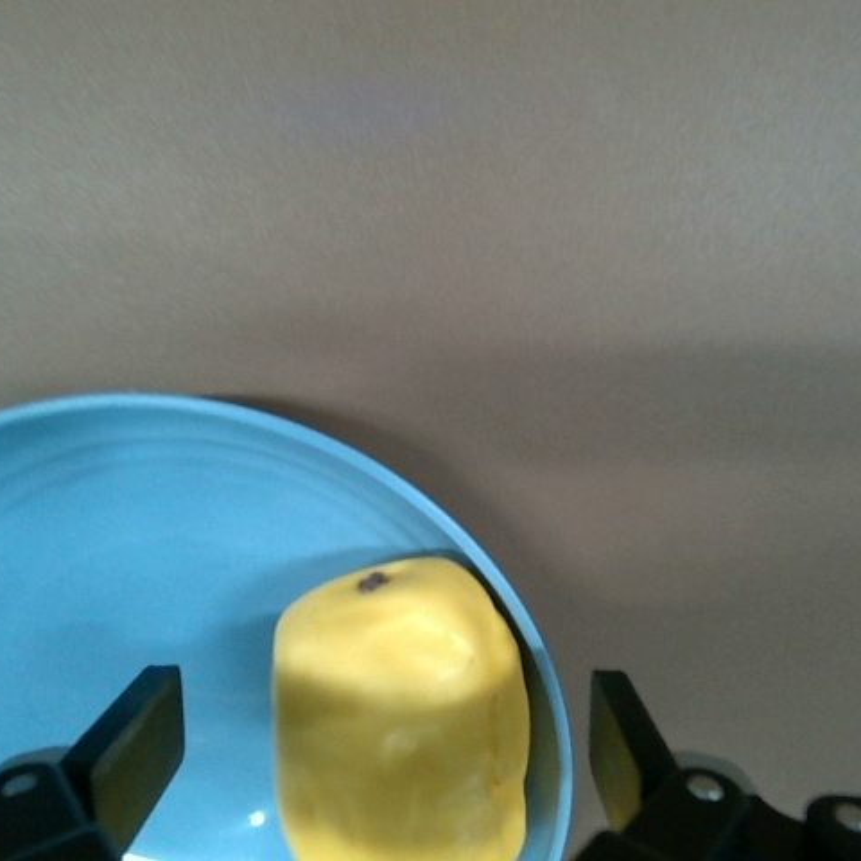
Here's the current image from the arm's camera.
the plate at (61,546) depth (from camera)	18 cm
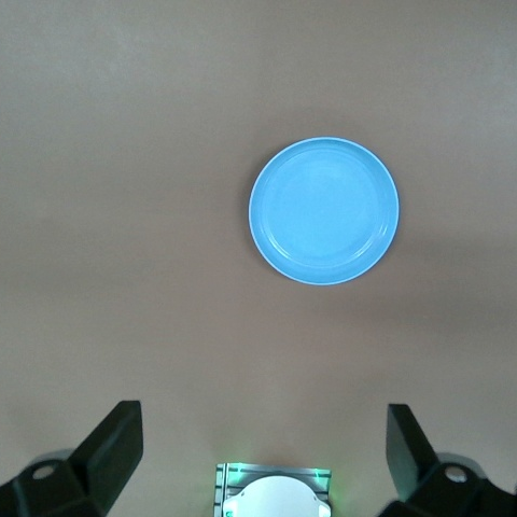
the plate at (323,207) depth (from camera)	57 cm
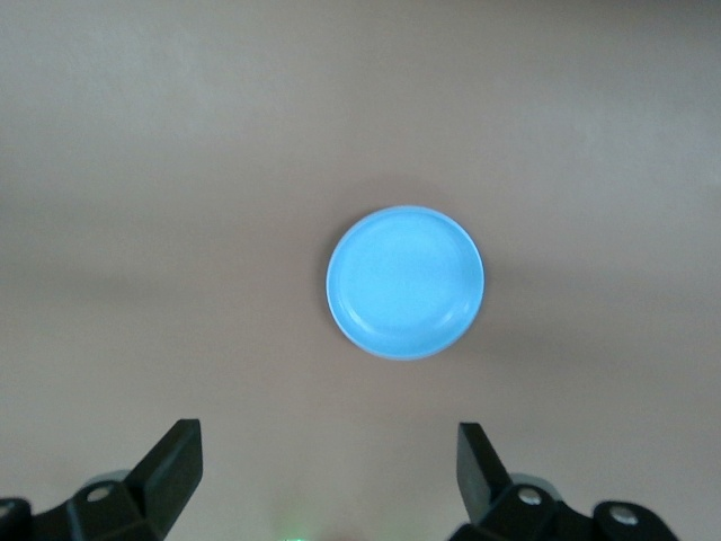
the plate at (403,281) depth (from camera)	57 cm
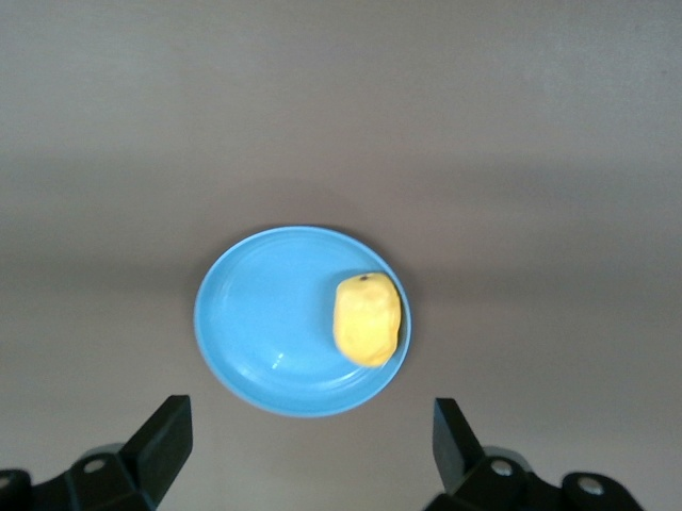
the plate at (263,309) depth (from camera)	40 cm
